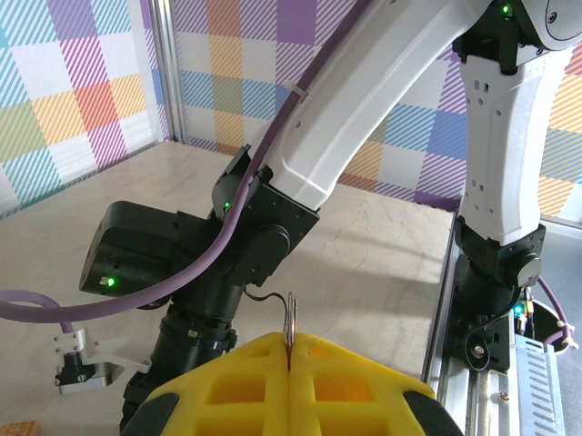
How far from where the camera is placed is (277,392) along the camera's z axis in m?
0.06

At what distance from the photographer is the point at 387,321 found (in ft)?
1.51

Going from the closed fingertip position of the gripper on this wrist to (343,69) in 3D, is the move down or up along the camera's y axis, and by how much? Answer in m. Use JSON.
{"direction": "up", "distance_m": 0.129}

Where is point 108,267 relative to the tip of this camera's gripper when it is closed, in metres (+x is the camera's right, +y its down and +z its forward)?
(-0.118, -0.003, 0.143)

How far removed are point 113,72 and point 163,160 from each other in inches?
8.40

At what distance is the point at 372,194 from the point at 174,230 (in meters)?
0.54

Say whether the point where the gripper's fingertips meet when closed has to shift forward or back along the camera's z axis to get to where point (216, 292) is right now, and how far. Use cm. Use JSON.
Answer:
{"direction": "forward", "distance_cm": 17.5}

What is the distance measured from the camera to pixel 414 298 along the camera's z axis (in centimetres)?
49.3

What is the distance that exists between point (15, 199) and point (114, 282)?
22.57 inches

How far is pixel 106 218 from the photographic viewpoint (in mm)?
247

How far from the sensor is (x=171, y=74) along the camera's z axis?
0.89 m

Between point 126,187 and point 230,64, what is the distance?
371 millimetres

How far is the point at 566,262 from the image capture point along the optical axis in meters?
0.57

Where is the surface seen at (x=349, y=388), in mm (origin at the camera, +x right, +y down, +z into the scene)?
(13, 35, 73)

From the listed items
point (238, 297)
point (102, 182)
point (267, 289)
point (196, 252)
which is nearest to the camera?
point (196, 252)

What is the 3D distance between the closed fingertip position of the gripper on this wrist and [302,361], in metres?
0.02

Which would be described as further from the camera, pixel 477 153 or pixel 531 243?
pixel 531 243

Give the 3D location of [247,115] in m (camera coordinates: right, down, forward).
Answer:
(-0.094, -0.255, 0.878)

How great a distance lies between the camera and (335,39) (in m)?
0.23

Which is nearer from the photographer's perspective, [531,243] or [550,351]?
[531,243]

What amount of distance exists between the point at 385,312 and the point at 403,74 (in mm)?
332

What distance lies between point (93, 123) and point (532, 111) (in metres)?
0.79

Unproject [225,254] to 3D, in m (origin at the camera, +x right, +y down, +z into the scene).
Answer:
(-0.043, 0.025, 0.255)

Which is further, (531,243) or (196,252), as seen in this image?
(531,243)

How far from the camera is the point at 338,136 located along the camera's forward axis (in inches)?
9.30

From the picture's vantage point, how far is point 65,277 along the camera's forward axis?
0.50 m

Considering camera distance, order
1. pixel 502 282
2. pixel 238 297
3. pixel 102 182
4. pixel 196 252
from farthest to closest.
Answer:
pixel 102 182 → pixel 502 282 → pixel 238 297 → pixel 196 252
